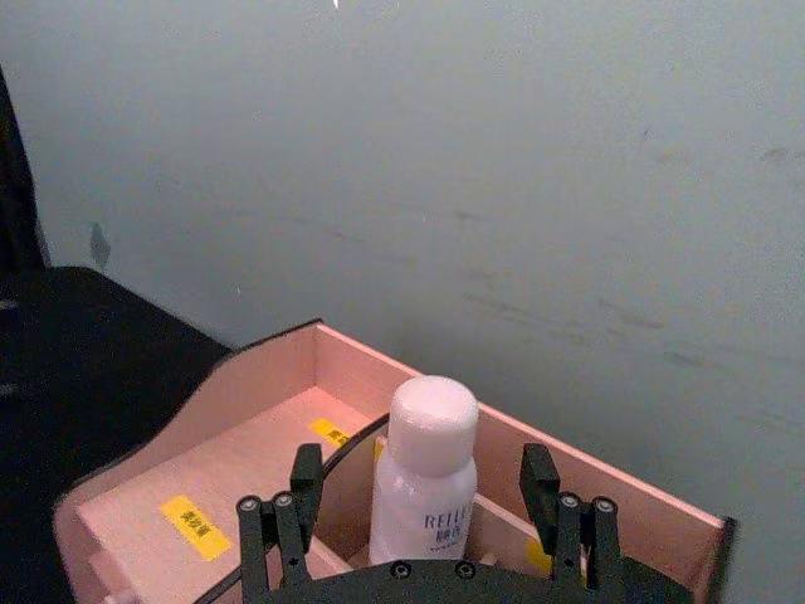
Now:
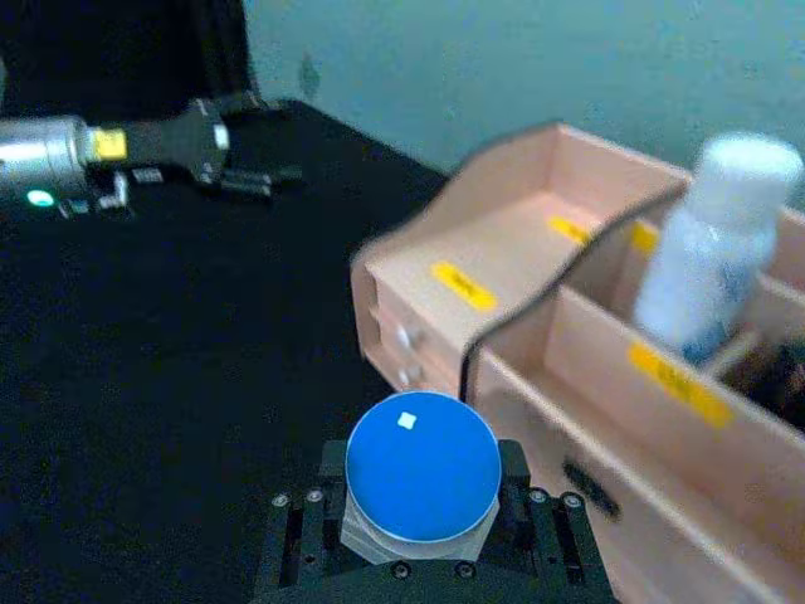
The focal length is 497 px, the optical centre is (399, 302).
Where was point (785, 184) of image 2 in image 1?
[463, 430]
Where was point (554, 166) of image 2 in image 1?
[318, 362]
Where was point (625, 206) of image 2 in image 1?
[384, 405]
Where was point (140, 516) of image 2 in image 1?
out of view
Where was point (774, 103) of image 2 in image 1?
[498, 305]
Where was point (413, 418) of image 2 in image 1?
out of view
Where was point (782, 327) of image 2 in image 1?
[512, 552]
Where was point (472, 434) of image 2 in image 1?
out of view
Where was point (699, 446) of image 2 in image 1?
out of view
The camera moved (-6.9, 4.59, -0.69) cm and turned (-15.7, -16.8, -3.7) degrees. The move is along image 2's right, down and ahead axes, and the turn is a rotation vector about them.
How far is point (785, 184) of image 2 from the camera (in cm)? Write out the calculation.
In image 1: (463, 430)
Lens distortion: small
With the camera's turn undone = (463, 430) rotated by (15.7, 16.8, 3.7) degrees = (613, 304)
Disparity in x = 613 − 785 = -172 px
Pixels from centre = 613 − 399 = 214 px
Depth = (focal length × move right − pixels from centre × move ahead) ÷ disparity = (497 × (-6.9) − 214 × (-0.69)) ÷ (-172) = (-3429.3 − (-147.66)) ÷ (-172) = -3281.64 ÷ (-172) = 19.1 cm
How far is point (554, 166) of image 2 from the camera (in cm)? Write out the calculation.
In image 1: (318, 362)
Lens distortion: small
With the camera's turn undone = (318, 362) rotated by (15.7, 16.8, 3.7) degrees = (466, 223)
Disparity in x = 466 − 554 = -88 px
Pixels from centre = 466 − 399 = 67 px
Depth = (focal length × move right − pixels from centre × move ahead) ÷ disparity = (497 × (-6.9) − 67 × (-0.69)) ÷ (-88) = (-3429.3 − (-46.23)) ÷ (-88) = -3383.07 ÷ (-88) = 38.4 cm
